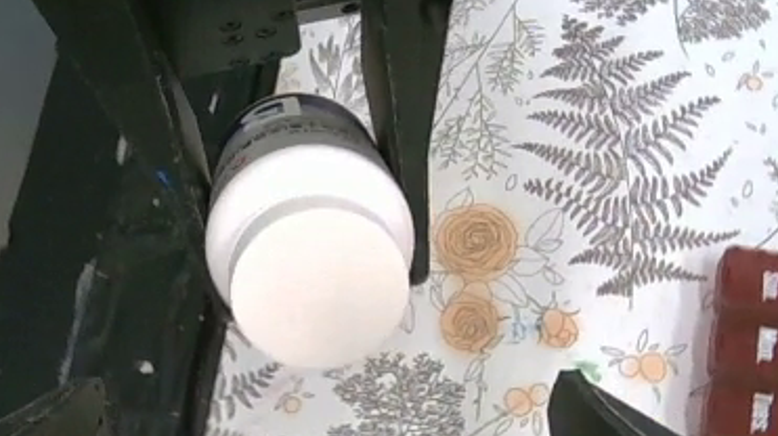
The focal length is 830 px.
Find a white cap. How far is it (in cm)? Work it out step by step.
Position in the image: (319, 288)
Opposite edges: (237, 323), (400, 253)
Size in pixels = sqrt((400 - 237)^2 + (323 - 253)^2) = 177 px
True size: about 3.8 cm
Distance = focal length * true size / size in pixels = 830 * 3.8 / 177 = 17.8 cm
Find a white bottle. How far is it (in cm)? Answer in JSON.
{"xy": [309, 231], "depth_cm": 17.2}
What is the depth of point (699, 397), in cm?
35.3
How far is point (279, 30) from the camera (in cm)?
23.9
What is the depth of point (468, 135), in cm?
41.5
